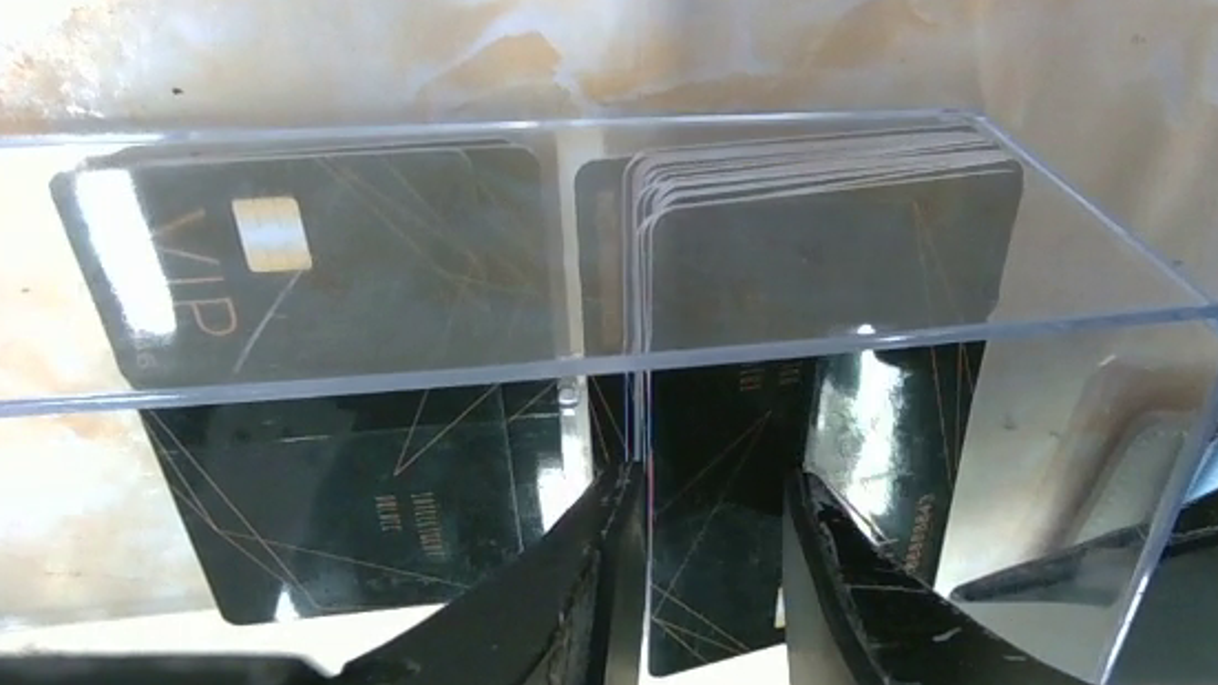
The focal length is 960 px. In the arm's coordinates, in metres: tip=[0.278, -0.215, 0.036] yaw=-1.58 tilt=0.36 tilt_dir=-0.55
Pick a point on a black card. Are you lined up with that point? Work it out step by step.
Black card: pixel (339, 264)
Going straight down, the gripper lands at: (710, 497)
Gap right in the picture ≈ -0.050 m
Gap up in the picture ≈ 0.037 m
Picture right, in the arm's axes = (cos(yaw), sin(yaw)) = (cos(-1.58), sin(-1.58)) = (-0.009, -1.000)
Picture up, in the arm's axes = (-sin(yaw), cos(yaw)) = (1.000, -0.009)
Move = gap right × picture right + gap up × picture up = -0.050 × (-0.009, -1.000) + 0.037 × (1.000, -0.009) = (0.037, 0.050) m
New position = tip + move = (0.278, -0.215) + (0.037, 0.050) = (0.315, -0.165) m
Distance to move = √(0.037² + 0.050²) = 0.062 m
Lined up (within 0.02 m)? 0.062 ≥ 0.02, so no
